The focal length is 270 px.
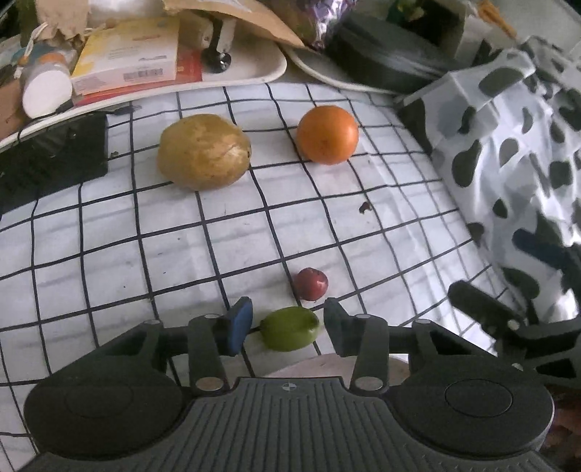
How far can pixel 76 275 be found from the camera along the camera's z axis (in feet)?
0.461

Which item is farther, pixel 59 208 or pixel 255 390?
pixel 59 208

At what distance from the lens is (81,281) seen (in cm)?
14.1

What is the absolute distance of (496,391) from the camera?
0.045 metres

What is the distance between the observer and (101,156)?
170mm

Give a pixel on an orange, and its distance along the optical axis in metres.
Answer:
(328, 134), 0.197 metres

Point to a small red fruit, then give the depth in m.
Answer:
[311, 284], 0.174 m

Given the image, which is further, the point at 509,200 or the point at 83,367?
the point at 509,200

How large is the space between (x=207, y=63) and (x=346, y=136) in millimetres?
174

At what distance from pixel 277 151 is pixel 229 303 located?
0.131 metres

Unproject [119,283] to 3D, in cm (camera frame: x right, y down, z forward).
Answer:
(-11.0, 2.7, 15.0)

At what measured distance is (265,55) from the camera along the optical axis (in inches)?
10.33

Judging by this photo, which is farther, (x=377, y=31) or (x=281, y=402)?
(x=377, y=31)

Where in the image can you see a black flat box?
(51, 160)

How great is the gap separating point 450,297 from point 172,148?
0.623ft

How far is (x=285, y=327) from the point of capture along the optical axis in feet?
0.497

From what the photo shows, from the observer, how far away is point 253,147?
218 millimetres

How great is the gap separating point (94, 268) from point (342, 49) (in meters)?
0.344

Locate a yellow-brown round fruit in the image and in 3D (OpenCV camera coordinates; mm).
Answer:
(204, 151), at (-51, -55, 152)

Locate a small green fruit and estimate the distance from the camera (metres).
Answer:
(289, 329), 0.151 metres

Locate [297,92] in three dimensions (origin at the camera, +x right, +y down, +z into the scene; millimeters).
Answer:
(10, -161, 260)

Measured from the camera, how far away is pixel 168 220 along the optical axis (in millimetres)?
175
